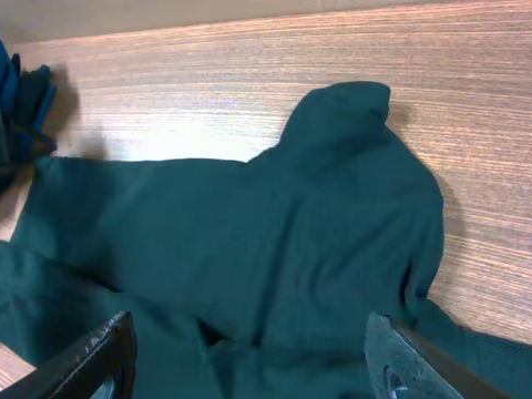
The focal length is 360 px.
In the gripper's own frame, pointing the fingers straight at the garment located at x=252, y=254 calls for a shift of 8 millimeters to the left and 119 millimeters down.
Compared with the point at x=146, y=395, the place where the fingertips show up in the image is higher.
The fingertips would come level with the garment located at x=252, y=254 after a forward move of 217 millimeters.
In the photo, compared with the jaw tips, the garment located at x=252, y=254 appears higher.
